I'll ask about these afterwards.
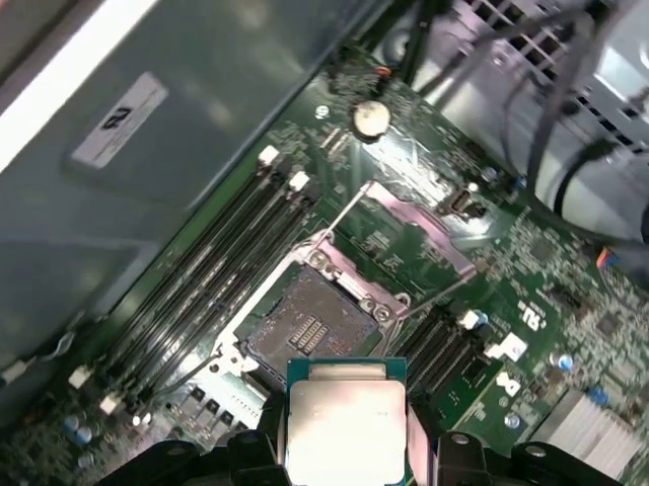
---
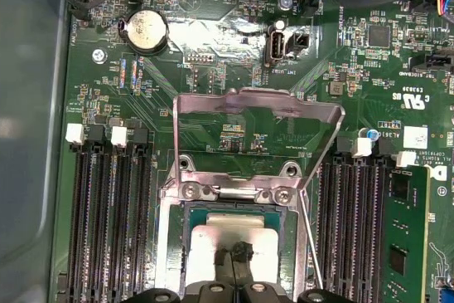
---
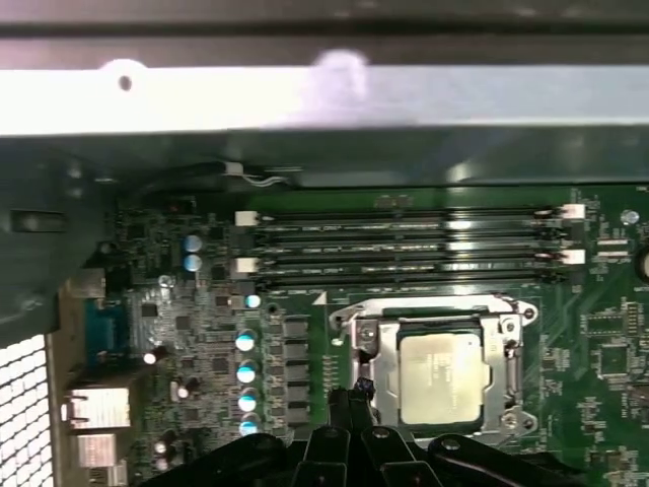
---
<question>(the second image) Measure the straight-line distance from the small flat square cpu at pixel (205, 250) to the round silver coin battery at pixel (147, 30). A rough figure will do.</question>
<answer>113 mm</answer>
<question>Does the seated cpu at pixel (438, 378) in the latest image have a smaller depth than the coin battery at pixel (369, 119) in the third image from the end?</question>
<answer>yes</answer>
